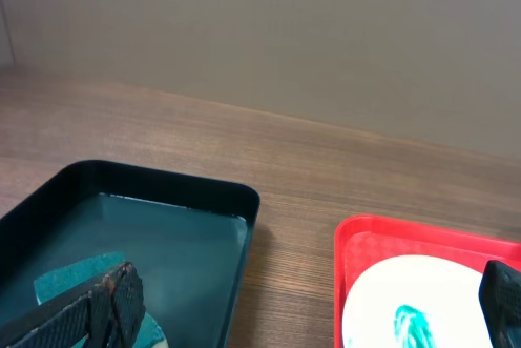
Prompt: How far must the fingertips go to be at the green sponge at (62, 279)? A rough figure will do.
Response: 0.21 meters.

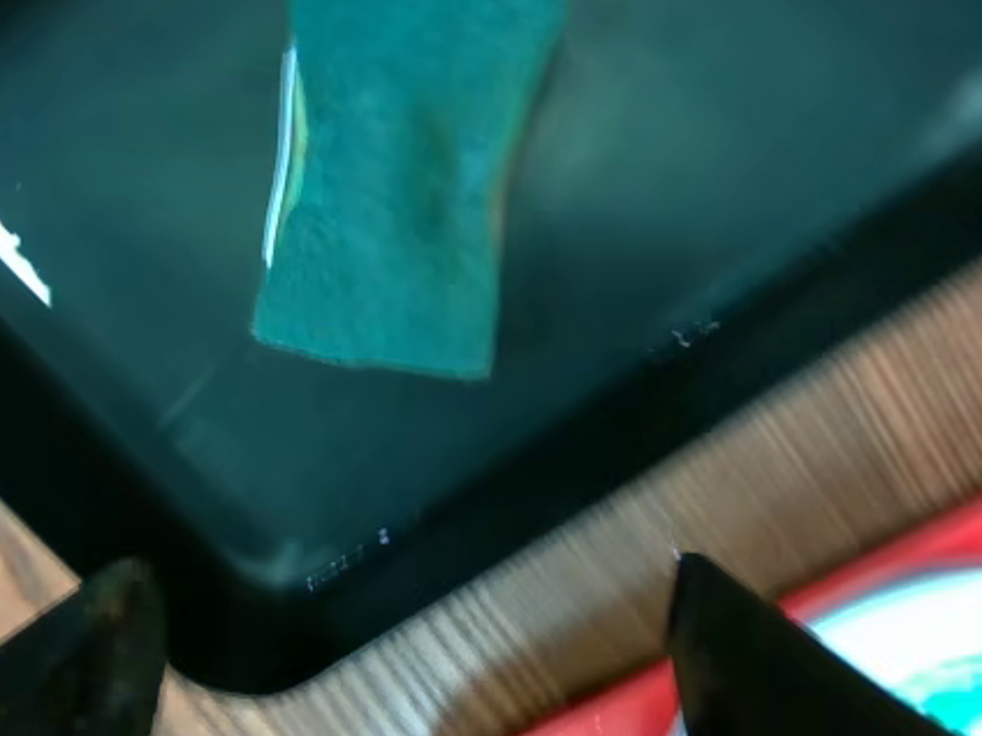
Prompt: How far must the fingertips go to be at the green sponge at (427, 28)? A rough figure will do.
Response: 0.11 meters.

